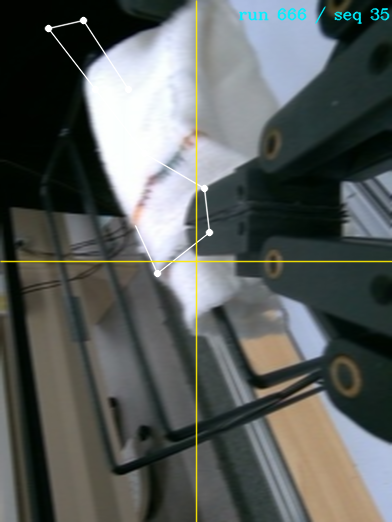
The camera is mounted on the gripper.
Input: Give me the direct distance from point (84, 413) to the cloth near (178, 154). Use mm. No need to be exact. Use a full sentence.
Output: The Euclidean distance from point (84, 413) to the cloth near (178, 154) measures 1341 mm.
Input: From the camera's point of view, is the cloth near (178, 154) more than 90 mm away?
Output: yes
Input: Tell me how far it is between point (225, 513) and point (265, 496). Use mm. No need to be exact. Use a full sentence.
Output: The vector from point (225, 513) to point (265, 496) has a length of 225 mm.
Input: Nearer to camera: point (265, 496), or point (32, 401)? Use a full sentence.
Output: Of point (265, 496) and point (32, 401), nearest the camera position is point (32, 401).
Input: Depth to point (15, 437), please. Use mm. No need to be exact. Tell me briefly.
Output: The distance between the lens and point (15, 437) is 1061 mm.
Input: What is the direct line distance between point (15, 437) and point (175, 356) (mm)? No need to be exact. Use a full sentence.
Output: A straight line from point (15, 437) to point (175, 356) would be 689 mm long.
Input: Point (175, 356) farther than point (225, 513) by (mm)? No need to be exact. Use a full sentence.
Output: Compared with point (225, 513), point (175, 356) is farther from the lens by 282 mm.
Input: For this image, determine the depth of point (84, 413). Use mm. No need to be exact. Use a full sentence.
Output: In this image, the depth of point (84, 413) is roughly 1257 mm.
